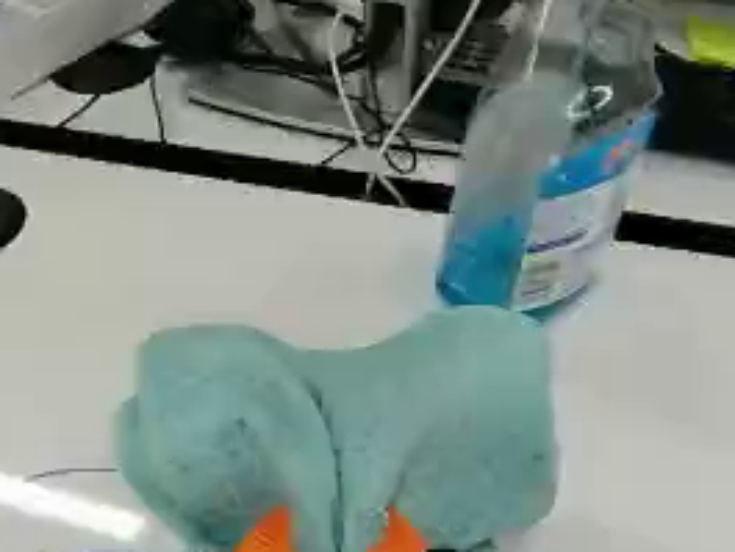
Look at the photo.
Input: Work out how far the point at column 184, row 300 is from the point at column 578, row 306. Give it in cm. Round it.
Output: 25cm
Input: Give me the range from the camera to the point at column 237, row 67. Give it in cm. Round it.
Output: 60cm
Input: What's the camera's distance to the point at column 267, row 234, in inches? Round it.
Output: 18in
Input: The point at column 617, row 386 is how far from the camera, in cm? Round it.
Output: 38cm
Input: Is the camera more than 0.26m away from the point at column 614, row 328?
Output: yep
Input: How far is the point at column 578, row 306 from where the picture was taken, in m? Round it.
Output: 0.43m
